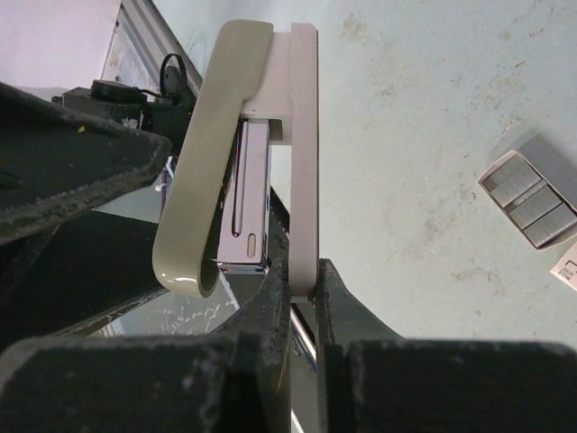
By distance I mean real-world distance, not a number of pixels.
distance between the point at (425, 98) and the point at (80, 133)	239 millimetres
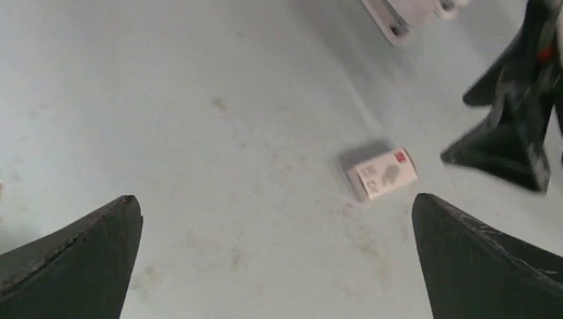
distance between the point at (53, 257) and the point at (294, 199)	286 millimetres
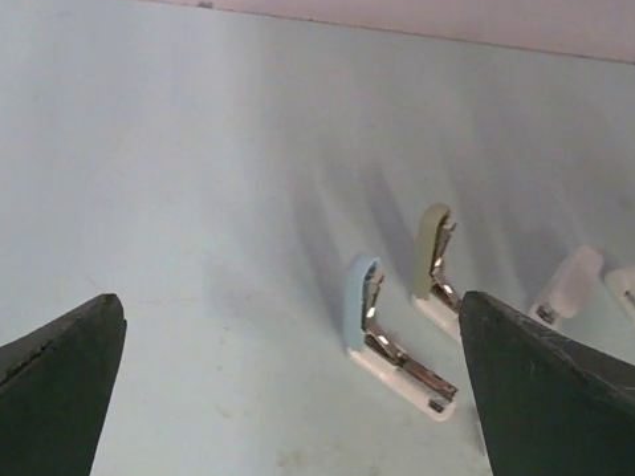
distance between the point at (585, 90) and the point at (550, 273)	343 millimetres
